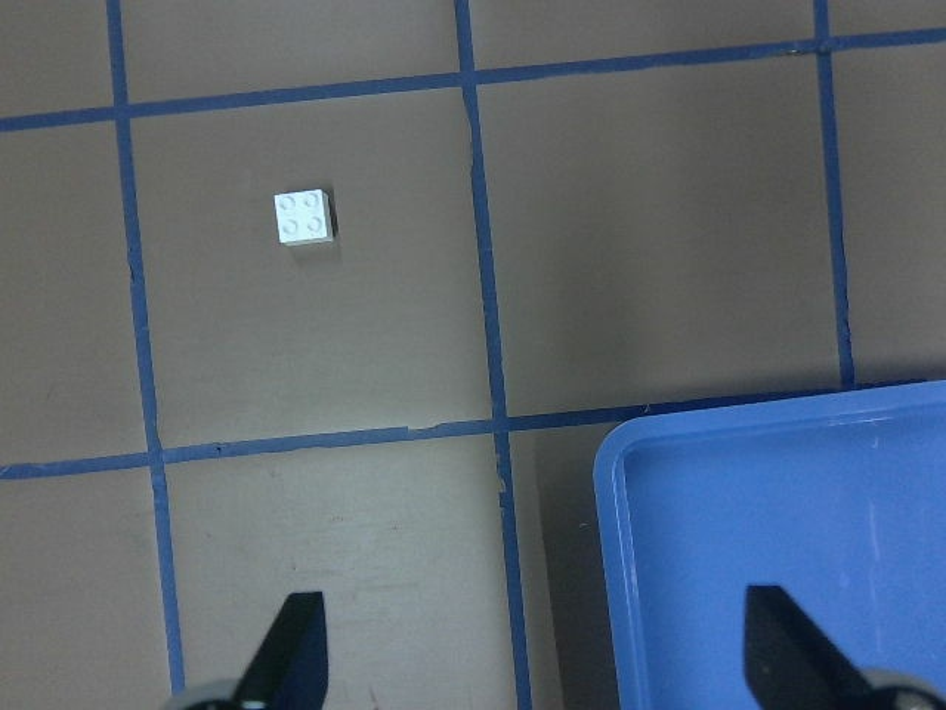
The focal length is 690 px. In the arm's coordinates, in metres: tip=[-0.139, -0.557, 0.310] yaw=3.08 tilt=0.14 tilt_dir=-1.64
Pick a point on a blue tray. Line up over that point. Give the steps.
Blue tray: pixel (813, 496)
Going straight down, the gripper lands at: (499, 453)
Error right in the picture: about 0.216 m
Error up in the picture: about -0.033 m
Picture right, in the arm's axes = (cos(yaw), sin(yaw)) = (cos(3.08), sin(3.08)) = (-0.998, 0.062)
Picture up, in the arm's axes = (-sin(yaw), cos(yaw)) = (-0.062, -0.998)
Move = error right * picture right + error up * picture up = 0.216 * (-0.998, 0.062) + (-0.033) * (-0.062, -0.998) = (-0.214, 0.046) m
New position = tip + move = (-0.139, -0.557) + (-0.214, 0.046) = (-0.353, -0.511) m
Distance to move = sqrt((-0.214)^2 + 0.046^2) = 0.219 m
Lined up before the move (within 0.02 m)? 0.219 >= 0.02, so no
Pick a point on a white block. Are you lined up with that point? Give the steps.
White block: pixel (303, 213)
Going straight down, the gripper lands at: (499, 453)
Error right in the picture: about -0.126 m
Error up in the picture: about 0.163 m
Picture right, in the arm's axes = (cos(yaw), sin(yaw)) = (cos(3.08), sin(3.08)) = (-0.998, 0.062)
Picture up, in the arm's axes = (-sin(yaw), cos(yaw)) = (-0.062, -0.998)
Move = error right * picture right + error up * picture up = -0.126 * (-0.998, 0.062) + 0.163 * (-0.062, -0.998) = (0.116, -0.170) m
New position = tip + move = (-0.139, -0.557) + (0.116, -0.170) = (-0.023, -0.727) m
Distance to move = sqrt(0.116^2 + (-0.170)^2) = 0.206 m
Lined up (within 0.02 m)? 0.206 >= 0.02, so no
